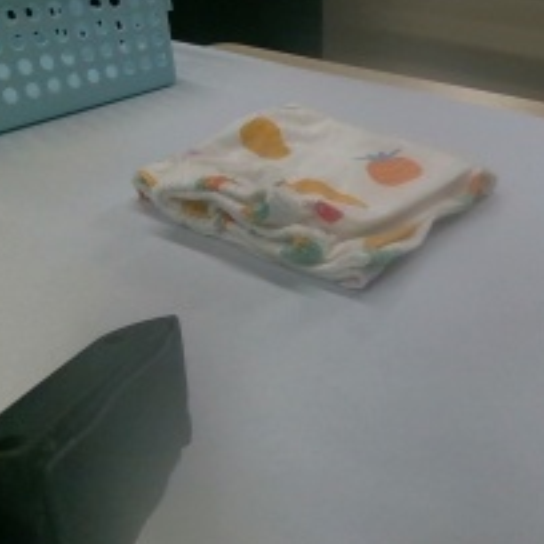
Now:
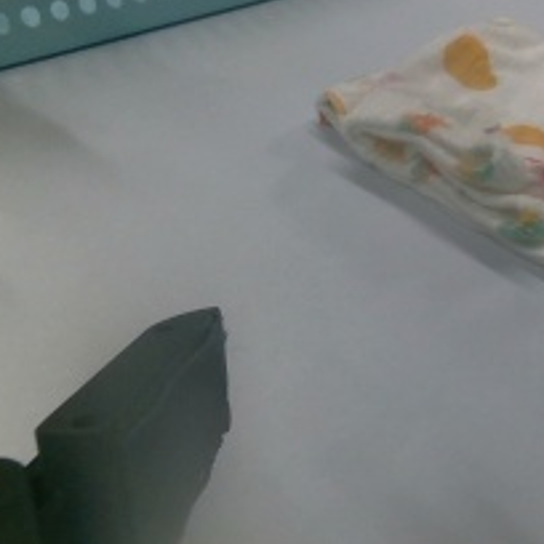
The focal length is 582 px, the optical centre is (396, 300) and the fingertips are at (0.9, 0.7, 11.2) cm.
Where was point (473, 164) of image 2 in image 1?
[253, 206]
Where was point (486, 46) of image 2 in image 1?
[278, 125]
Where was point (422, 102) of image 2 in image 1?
[217, 168]
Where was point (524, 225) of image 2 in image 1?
[298, 246]
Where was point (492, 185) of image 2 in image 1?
[271, 221]
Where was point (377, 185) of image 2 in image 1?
[190, 240]
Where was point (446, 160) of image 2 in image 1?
[235, 207]
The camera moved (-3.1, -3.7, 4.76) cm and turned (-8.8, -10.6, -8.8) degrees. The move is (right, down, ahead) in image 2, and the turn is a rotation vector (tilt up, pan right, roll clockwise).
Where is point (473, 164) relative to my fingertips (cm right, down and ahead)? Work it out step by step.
In image 1: (253, 206)
Lens distortion: small
Corrected for the turn = (253, 206) rotated by (8.8, 10.6, 8.8) degrees = (383, 102)
Parallax in x = 383 - 473 = -90 px
Pixels from centre = 383 - 396 = -13 px
Depth = (focal length · move right - pixels from centre · move ahead) / parallax = (582 · (-3.1) - (-13) · 4.76) / (-90) = (-1804.2 - (-61.88)) / (-90) = -1742.32 / (-90) = 19.4 cm
Right of the camera = (x - centre x) · depth / focal length = (473 - 396) · 19.4 / 582 = 2.6 cm
Down from the camera = (y - centre y) · depth / focal length = (164 - 300) · 19.4 / 582 = -4.5 cm
Offset = (right, down, depth) - fingertips = (2.6, -4.5, 19.4) - (0.9, 0.7, 11.2) = (1.7, -5.2, 8.2) cm
Between the fingers? no
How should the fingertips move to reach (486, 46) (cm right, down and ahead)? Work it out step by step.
In image 1: (278, 125)
Lens distortion: small
Corrected for the turn = (278, 125) rotated by (8.8, 10.6, 8.8) degrees = (420, 17)
Parallax in x = 420 - 486 = -66 px
Pixels from centre = 420 - 396 = 24 px
Depth = (focal length · move right - pixels from centre · move ahead) / parallax = (582 · (-3.1) - 24 · 4.76) / (-66) = (-1804.2 - 114.24) / (-66) = -1918.44 / (-66) = 29.1 cm
Right of the camera = (x - centre x) · depth / focal length = (486 - 396) · 29.1 / 582 = 4.5 cm
Down from the camera = (y - centre y) · depth / focal length = (46 - 300) · 29.1 / 582 = -12.7 cm
Offset = (right, down, depth) - fingertips = (4.5, -12.7, 29.1) - (0.9, 0.7, 11.2) = (3.6, -13.4, 17.9) cm
Between the fingers? no
